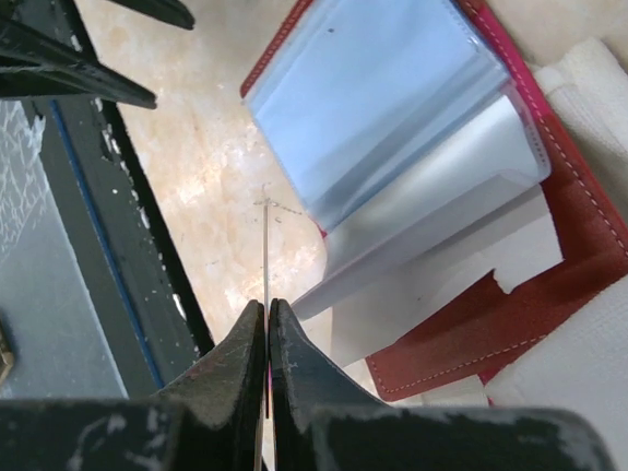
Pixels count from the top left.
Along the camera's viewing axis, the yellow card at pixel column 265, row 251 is twenty-four centimetres out.
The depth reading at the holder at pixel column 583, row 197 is thirteen centimetres.
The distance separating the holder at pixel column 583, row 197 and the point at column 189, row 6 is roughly twenty-one centimetres.
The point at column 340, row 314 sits nineteen centimetres from the camera.
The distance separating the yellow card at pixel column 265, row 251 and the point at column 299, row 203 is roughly four centimetres.
